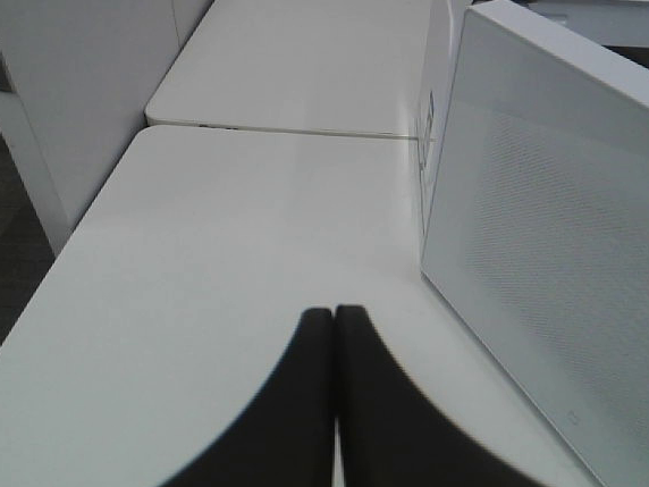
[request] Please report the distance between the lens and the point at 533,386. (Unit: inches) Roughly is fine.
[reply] Approximately 16 inches.
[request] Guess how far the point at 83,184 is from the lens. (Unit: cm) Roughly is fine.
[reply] 58 centimetres or so.
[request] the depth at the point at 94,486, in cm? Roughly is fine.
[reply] It's 37 centimetres away.
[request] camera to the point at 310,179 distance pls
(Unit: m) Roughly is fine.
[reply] About 0.61 metres from the camera.
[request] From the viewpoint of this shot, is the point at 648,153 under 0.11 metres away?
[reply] no
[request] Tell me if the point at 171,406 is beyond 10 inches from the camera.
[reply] yes
